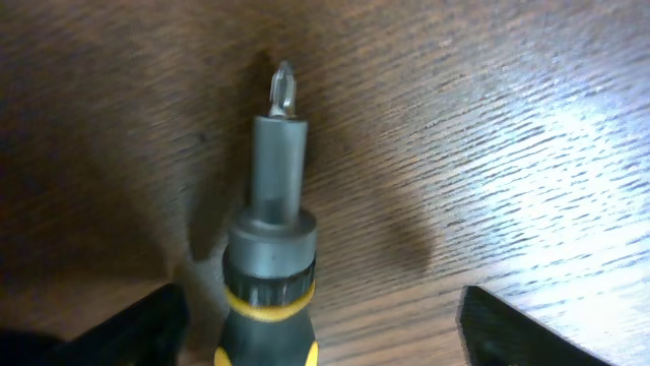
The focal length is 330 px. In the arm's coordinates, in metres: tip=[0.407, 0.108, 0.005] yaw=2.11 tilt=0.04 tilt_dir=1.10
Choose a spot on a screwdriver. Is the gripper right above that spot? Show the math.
Screwdriver: at (269, 254)
Going straight down, the gripper lands at: (320, 268)
Error right in the image ≈ -0.012 m
Error up in the image ≈ 0.025 m
Image right, in the arm's axes = (cos(yaw), sin(yaw)) = (cos(2.11), sin(2.11)) = (-0.513, 0.858)
Image up, in the arm's axes = (-sin(yaw), cos(yaw)) = (-0.858, -0.513)
Move = error right × image right + error up × image up = -0.012 × (-0.513, 0.858) + 0.025 × (-0.858, -0.513) = (-0.015, -0.023) m
Goal = tip + move = (0.407, 0.108) + (-0.015, -0.023) = (0.392, 0.085) m
Length of the move = √((-0.015)² + (-0.023)²) = 0.027 m
Lined up (within 0.02 m)? 0.027 ≥ 0.02, so no
